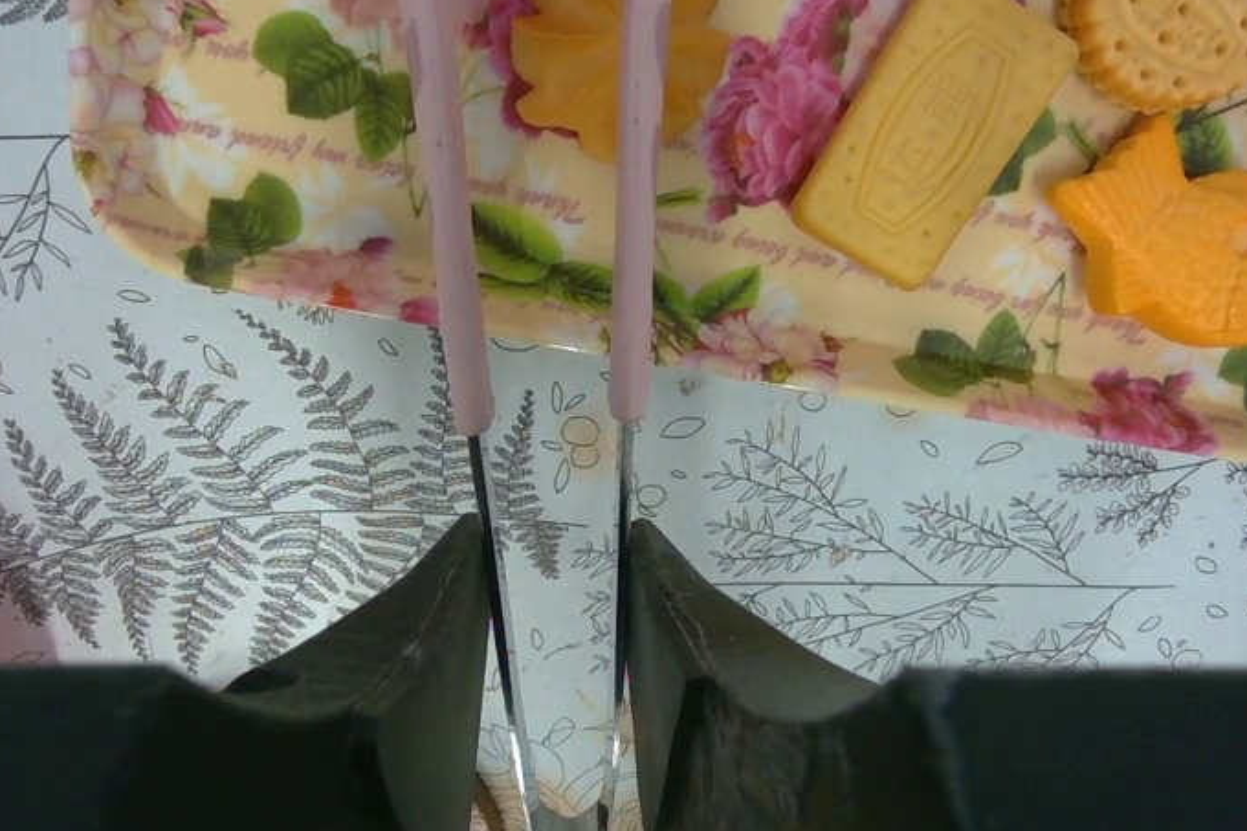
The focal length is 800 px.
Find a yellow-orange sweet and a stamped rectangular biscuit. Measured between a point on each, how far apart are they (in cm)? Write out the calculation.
Yellow-orange sweet: pixel (1209, 259), depth ≈ 16.2 cm
Stamped rectangular biscuit: pixel (972, 66), depth ≈ 15.6 cm
Gap across the image ≈ 6.4 cm
Depth gap = 16.2 - 15.6 = 0.6 cm
Distance = √(gap across the image² + depth gap²) = √(6.4² + 0.6²) = 6.4 cm
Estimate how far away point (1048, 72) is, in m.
0.156
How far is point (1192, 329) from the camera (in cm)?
16.7
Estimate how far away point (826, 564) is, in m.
0.203
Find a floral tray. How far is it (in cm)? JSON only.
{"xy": [253, 186], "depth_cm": 16.8}
